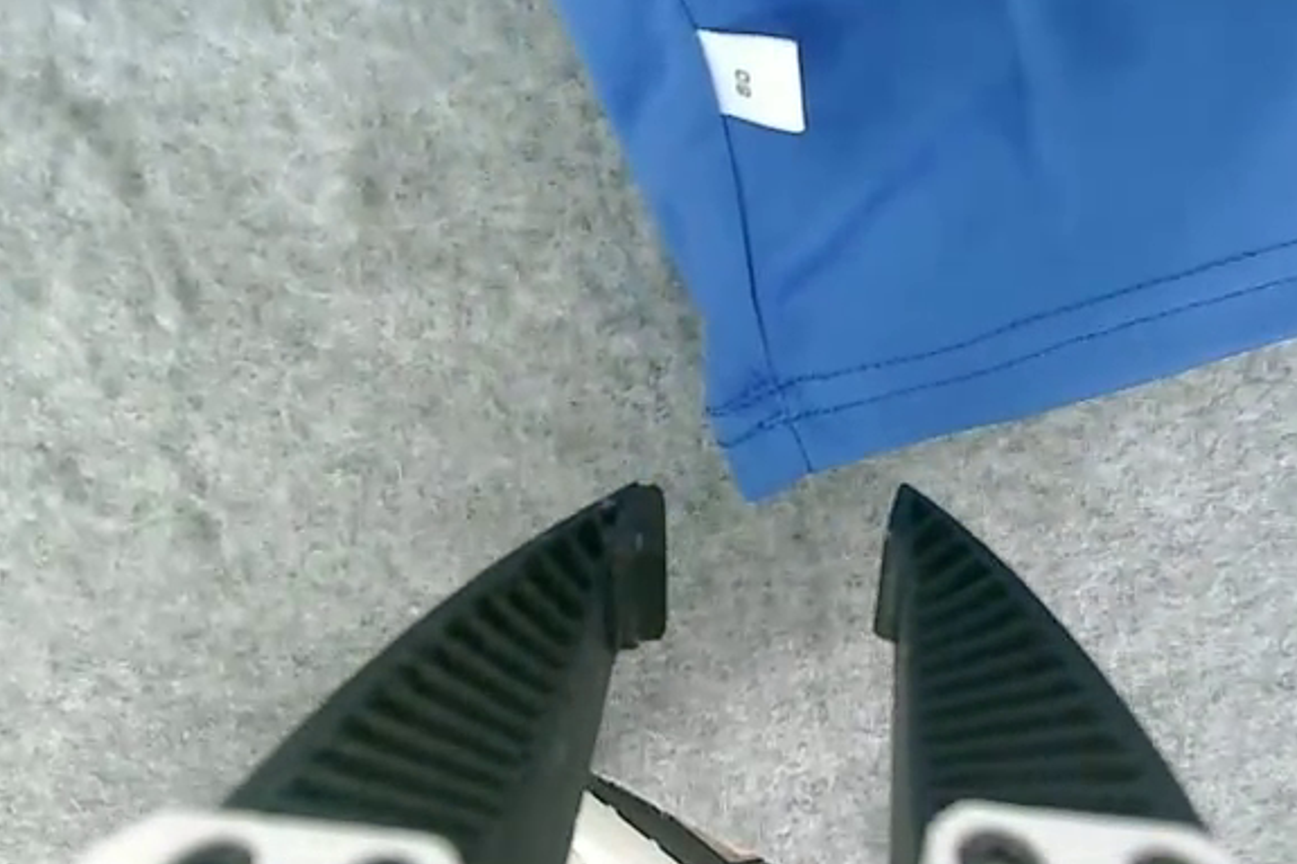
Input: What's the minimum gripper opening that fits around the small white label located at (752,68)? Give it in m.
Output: Approx. 0.013 metres
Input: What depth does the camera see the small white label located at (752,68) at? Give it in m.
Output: Approx. 0.153 metres
